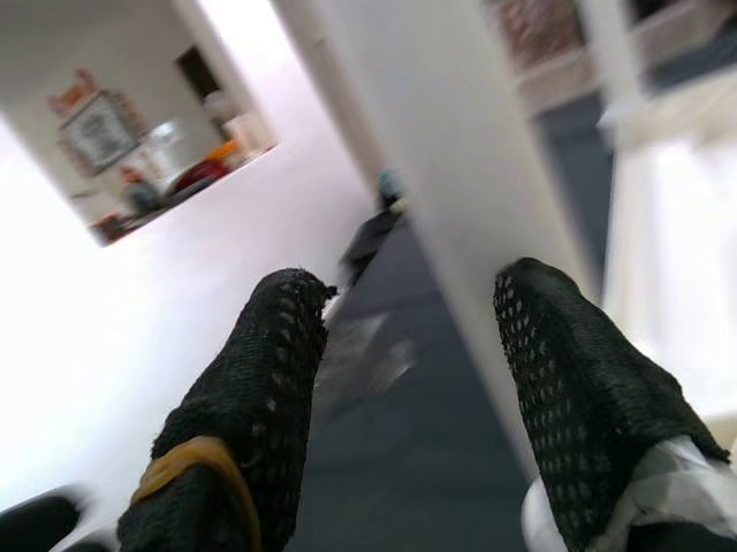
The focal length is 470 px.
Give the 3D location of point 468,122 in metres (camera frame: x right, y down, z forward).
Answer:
(0.020, -0.031, 0.098)

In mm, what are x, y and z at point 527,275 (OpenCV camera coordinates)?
(29, 1, 85)

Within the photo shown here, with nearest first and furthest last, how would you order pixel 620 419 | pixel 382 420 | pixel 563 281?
1. pixel 620 419
2. pixel 563 281
3. pixel 382 420

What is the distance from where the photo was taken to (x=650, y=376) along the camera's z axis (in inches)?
2.38

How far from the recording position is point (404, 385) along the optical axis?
1.058ft

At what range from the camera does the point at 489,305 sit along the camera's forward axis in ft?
0.35

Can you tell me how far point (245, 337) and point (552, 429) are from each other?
0.159ft

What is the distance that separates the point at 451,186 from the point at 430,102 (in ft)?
0.06

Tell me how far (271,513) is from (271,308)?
0.100ft

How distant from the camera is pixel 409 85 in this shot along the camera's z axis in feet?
0.32

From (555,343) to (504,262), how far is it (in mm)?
36

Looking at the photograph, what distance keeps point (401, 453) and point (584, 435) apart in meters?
0.22

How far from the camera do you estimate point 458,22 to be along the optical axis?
9.4 centimetres

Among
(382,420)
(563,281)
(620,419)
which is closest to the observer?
(620,419)

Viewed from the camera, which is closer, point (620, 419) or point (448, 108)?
point (620, 419)

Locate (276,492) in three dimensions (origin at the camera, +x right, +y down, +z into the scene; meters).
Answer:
(-0.013, 0.031, 0.063)

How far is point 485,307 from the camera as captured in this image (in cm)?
10.8

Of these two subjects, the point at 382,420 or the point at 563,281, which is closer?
the point at 563,281

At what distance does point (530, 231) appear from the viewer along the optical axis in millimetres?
104

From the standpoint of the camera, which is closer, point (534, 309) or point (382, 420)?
point (534, 309)

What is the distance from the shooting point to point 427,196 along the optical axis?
10.2cm

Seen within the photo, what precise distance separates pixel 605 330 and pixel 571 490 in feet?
0.07

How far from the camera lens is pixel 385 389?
0.33 meters
